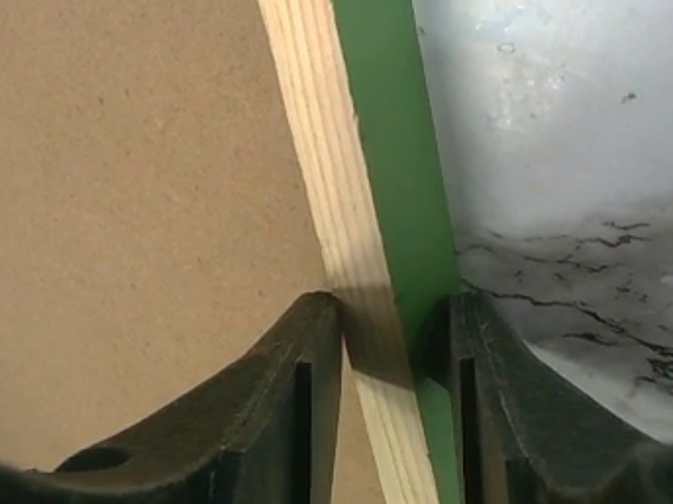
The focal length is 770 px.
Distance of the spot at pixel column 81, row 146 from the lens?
About 200 millimeters from the camera.

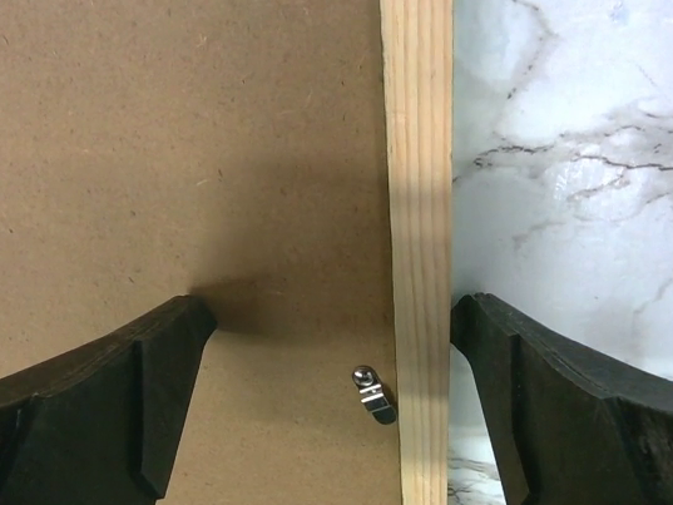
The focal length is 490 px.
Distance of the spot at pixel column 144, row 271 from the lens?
About 158 millimeters from the camera.

